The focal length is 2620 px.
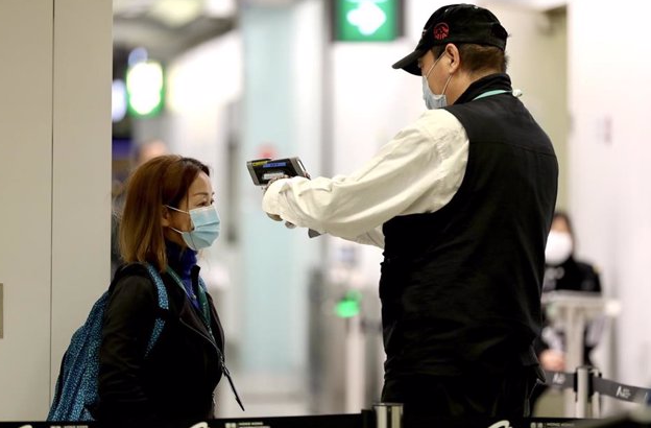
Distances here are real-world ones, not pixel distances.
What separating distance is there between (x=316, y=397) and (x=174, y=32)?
6337 mm

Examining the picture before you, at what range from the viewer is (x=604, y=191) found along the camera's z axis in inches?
673

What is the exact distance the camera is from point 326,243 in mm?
24016

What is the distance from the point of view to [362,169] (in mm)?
6528

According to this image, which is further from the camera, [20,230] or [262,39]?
[262,39]

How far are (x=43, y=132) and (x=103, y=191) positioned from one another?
271 mm

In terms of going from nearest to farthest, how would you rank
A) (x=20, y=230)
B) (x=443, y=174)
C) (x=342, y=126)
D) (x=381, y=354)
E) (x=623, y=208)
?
(x=443, y=174) → (x=20, y=230) → (x=623, y=208) → (x=381, y=354) → (x=342, y=126)

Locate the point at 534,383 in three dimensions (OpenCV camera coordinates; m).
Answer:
(0.55, 0.45, 6.91)

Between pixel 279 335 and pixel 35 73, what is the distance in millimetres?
16904

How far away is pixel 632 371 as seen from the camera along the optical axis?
16.0 metres

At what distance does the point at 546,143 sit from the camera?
690 centimetres

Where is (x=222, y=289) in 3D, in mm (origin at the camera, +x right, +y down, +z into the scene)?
(-940, 692, 23933)

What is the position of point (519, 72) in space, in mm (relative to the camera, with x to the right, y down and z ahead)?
(1321, -965, 17882)

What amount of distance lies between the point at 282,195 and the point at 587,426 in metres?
2.95

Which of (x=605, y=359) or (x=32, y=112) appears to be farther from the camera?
(x=605, y=359)

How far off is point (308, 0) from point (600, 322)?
9061 mm

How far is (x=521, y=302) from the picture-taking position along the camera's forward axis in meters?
6.64

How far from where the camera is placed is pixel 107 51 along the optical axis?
26.9ft

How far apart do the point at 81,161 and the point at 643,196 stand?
808 centimetres

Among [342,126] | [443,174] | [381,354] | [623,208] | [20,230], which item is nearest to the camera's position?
[443,174]

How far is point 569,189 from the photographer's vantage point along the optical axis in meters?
18.6

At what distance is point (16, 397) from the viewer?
806cm

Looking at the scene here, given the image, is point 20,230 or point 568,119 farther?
point 568,119
